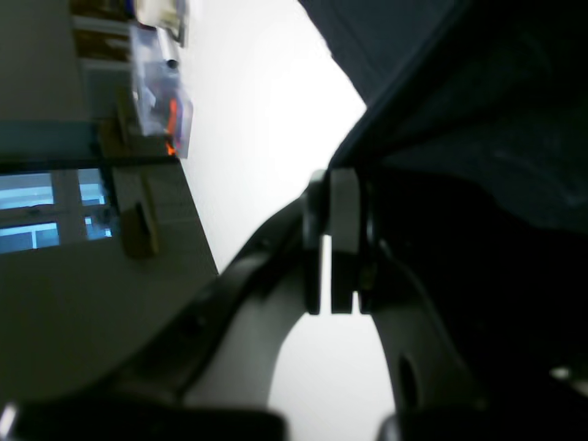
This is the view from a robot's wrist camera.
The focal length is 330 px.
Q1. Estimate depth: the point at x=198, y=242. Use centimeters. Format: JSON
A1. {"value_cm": 203.3}

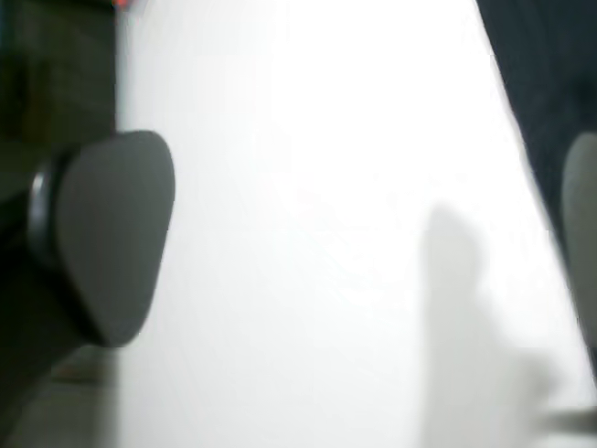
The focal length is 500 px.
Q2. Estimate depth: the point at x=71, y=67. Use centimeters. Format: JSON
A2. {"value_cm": 200.1}

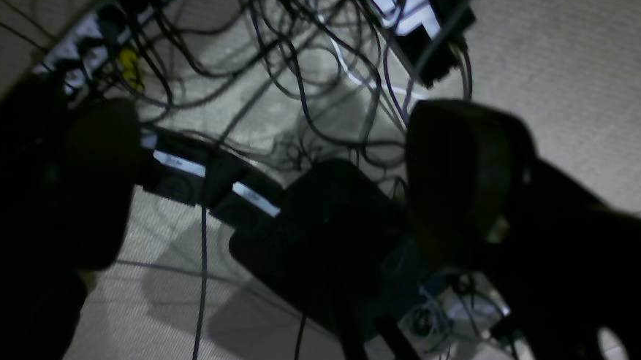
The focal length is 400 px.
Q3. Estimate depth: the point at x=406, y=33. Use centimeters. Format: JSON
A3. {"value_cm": 58.7}

